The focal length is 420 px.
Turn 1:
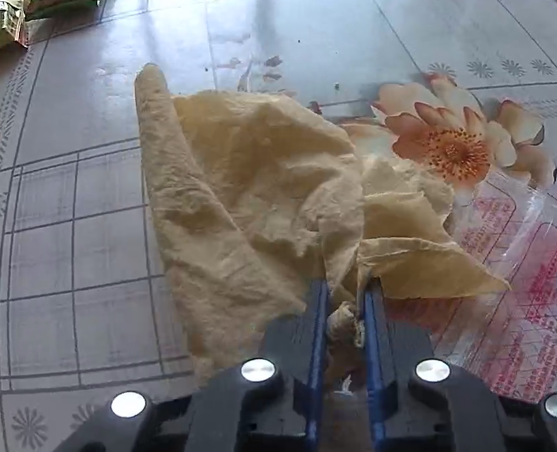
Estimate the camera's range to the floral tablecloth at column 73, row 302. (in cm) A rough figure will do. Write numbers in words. Thirteen centimetres.
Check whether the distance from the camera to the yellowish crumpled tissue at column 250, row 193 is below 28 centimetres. Yes.
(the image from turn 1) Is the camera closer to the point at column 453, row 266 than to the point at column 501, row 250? Yes.
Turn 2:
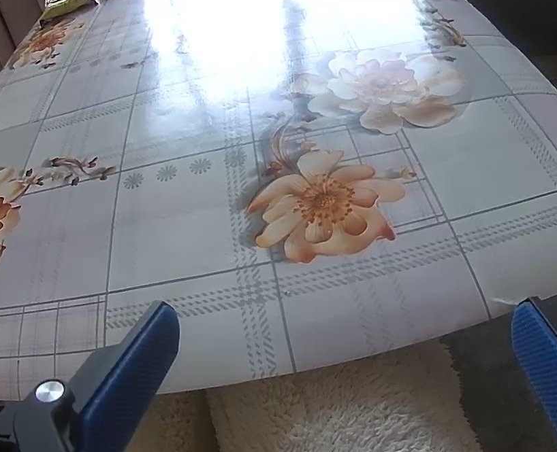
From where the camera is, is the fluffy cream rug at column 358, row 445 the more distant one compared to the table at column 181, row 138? No.
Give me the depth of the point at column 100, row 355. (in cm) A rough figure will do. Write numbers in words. Nine centimetres.
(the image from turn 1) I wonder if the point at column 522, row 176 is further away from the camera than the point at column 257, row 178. Yes.
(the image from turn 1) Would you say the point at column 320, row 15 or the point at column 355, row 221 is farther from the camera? The point at column 320, row 15.
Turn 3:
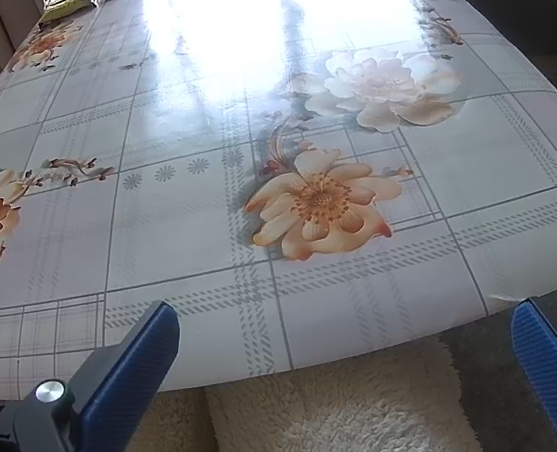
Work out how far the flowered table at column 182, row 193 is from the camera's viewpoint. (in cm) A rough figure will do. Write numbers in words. Twenty-six centimetres.
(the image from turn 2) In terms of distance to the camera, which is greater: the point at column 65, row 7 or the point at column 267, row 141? The point at column 65, row 7.
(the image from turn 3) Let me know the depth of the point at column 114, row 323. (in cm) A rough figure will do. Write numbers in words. Twenty-two centimetres.
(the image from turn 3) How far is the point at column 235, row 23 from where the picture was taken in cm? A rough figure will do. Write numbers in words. Forty centimetres.
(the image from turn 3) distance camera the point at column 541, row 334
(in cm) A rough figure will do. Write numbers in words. Nine centimetres.
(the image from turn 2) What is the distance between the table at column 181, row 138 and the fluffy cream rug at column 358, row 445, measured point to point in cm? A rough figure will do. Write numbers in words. Twenty-three centimetres.
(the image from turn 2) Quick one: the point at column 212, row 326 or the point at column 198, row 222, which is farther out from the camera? The point at column 198, row 222.
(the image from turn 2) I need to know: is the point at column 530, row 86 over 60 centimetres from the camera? No.
